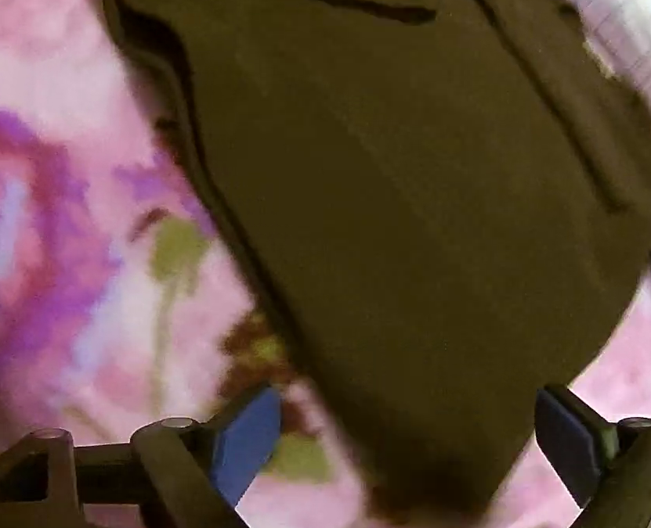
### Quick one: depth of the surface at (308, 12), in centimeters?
~26.6 centimeters

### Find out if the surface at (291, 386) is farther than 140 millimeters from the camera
yes

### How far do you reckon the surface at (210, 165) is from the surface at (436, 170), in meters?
~0.113 meters

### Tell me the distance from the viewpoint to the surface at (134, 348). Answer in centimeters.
~15.0 centimeters

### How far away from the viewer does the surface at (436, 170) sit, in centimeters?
~25.7 centimeters

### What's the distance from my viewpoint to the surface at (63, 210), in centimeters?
~15.5 centimeters

